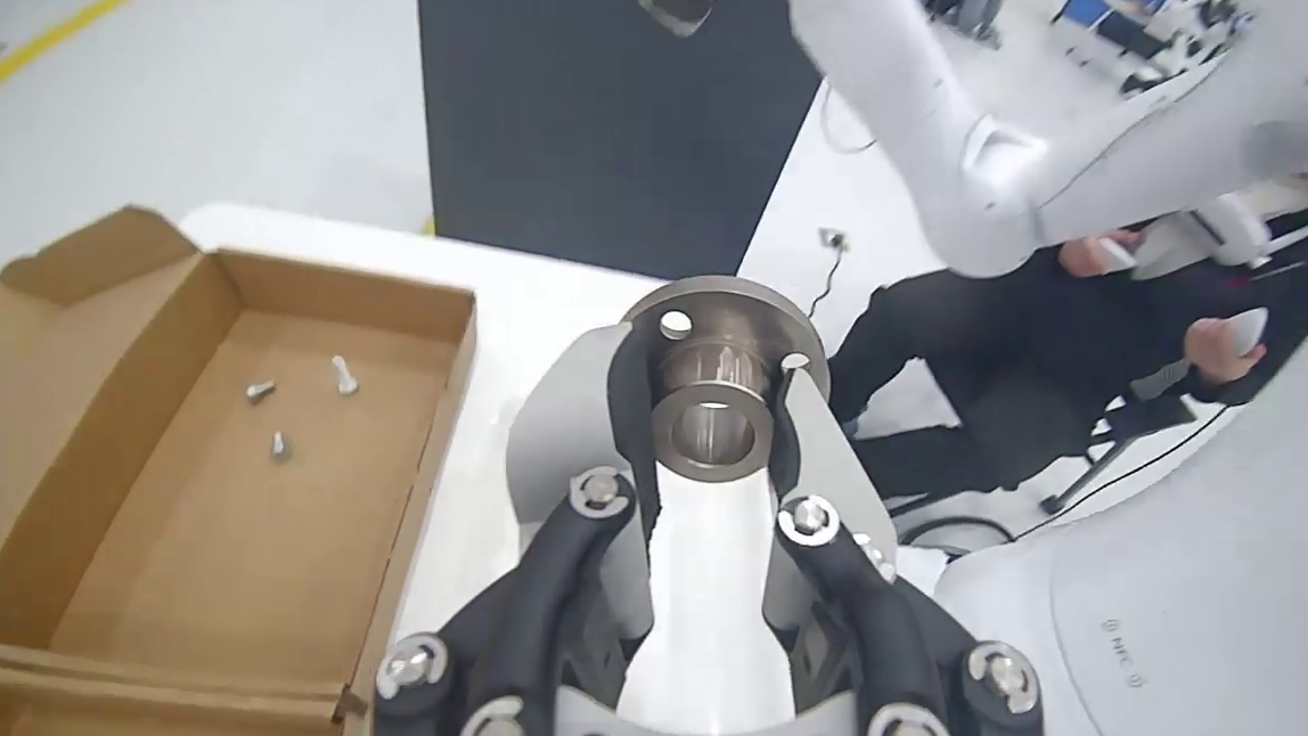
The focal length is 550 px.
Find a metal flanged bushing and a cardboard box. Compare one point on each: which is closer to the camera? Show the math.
Metal flanged bushing: pixel (721, 336), depth ≈ 13.7 cm
Cardboard box: pixel (195, 599), depth ≈ 33.8 cm
Comparison: 13.7 < 33.8
Answer: metal flanged bushing
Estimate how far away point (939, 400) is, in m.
1.76
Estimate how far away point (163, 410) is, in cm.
39.0
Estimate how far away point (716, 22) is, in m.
0.94
